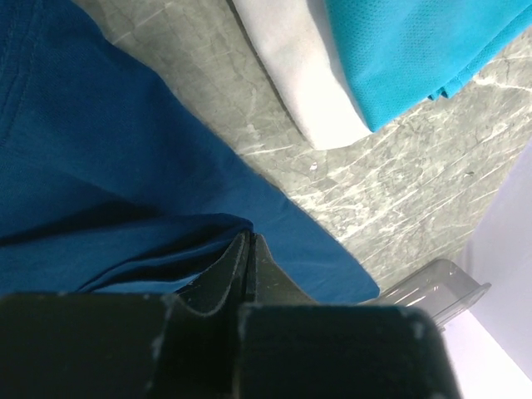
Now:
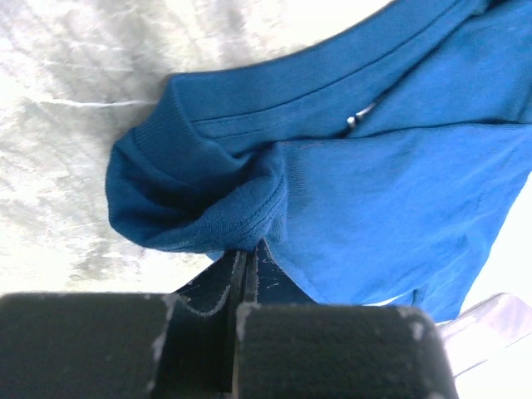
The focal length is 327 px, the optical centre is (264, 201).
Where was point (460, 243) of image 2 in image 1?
hidden
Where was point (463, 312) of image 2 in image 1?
[398, 284]
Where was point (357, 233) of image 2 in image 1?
hidden
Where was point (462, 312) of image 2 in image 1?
[397, 284]
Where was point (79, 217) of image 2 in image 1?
out of view
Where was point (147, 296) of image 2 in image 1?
on the gripper
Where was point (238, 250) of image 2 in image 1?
on the gripper
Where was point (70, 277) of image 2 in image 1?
out of view
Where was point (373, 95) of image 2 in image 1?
out of view
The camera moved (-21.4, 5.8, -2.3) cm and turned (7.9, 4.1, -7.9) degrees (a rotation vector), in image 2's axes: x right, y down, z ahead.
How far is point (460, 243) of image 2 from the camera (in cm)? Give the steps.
Match in image 1: hidden, so can't triangulate
Estimated depth: about 28.0 cm
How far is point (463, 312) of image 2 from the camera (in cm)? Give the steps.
Match in image 1: (398, 284)
Lens distortion: small
Without the rotation = (398, 284) rotated by (-7.9, -4.1, 7.9) degrees = (361, 348)
Disparity in x = 361 - 463 = -102 px
Pixels from centre = 361 - 264 = 97 px
Depth = (focal length * move right - pixels from centre * move ahead) / disparity = (327 * (-21.4) - 97 * (-2.3)) / (-102) = (-6997.8 - (-223.1)) / (-102) = -6774.7 / (-102) = 66.4 cm
